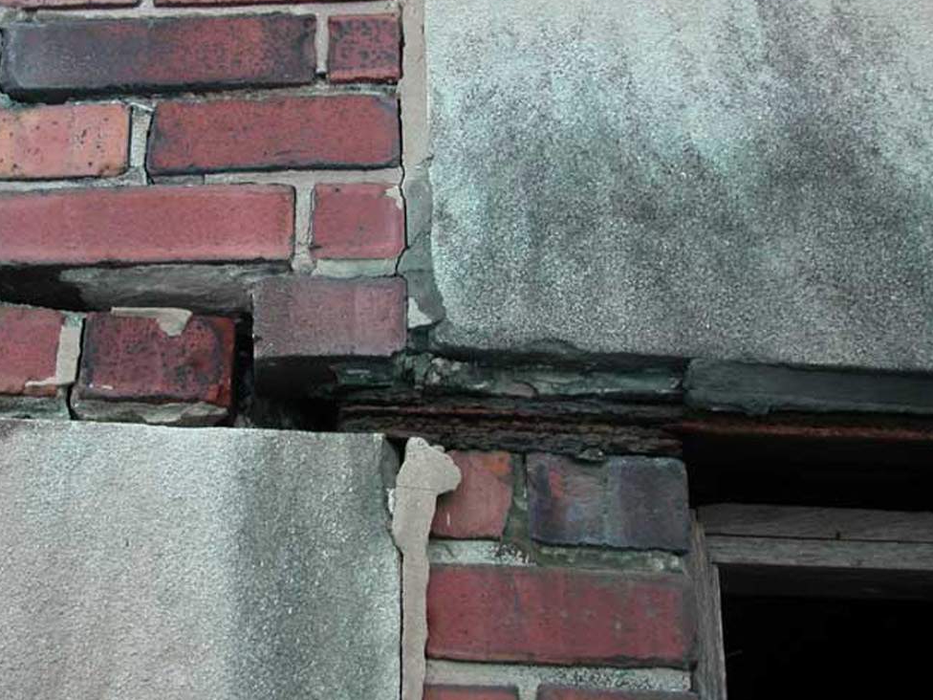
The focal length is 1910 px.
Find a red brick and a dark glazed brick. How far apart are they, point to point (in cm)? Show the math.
Red brick: pixel (135, 226), depth ≈ 119.7 cm
Dark glazed brick: pixel (157, 54), depth ≈ 124.1 cm
Difference across the image ≈ 11.3 cm
Depth difference = 124.1 - 119.7 = 4.4 cm
Straight-line distance = √(difference across the image² + depth difference²) = √(11.3² + 4.4²) = 12.1 cm
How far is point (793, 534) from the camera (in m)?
1.31
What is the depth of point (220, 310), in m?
1.20
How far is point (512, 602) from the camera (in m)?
1.15
